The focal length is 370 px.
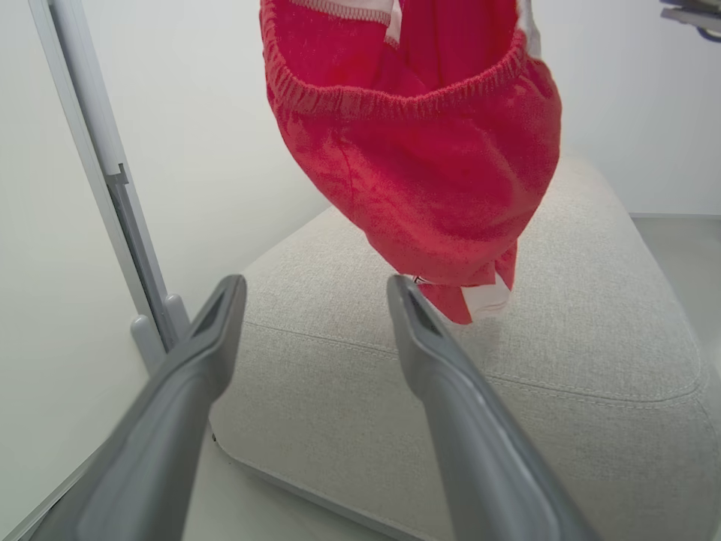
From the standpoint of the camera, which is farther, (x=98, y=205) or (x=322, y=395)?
(x=98, y=205)

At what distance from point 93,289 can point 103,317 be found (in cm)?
5.1

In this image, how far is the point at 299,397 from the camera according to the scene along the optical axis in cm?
40.1

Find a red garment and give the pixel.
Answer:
[417, 188]

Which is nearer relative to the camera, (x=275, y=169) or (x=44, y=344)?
(x=44, y=344)

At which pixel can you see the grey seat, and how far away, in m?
(598, 337), 0.337 m

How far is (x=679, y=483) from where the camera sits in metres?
0.287

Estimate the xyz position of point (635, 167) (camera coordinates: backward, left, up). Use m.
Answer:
(-1.187, -0.856, 0.323)

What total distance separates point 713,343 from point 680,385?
25.69 inches

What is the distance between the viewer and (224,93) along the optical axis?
78.0cm

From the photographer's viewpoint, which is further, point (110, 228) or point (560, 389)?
point (110, 228)

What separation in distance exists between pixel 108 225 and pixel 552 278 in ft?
2.114

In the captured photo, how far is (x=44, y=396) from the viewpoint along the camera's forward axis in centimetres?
49.5

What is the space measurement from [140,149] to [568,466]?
0.727 meters

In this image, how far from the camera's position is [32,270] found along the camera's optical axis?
18.31 inches

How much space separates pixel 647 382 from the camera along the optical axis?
0.305m

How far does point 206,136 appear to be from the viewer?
74.8 cm

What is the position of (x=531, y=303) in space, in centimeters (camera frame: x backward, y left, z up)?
(-37.7, -16.8, -3.2)

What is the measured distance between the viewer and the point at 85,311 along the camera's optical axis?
54.6 centimetres
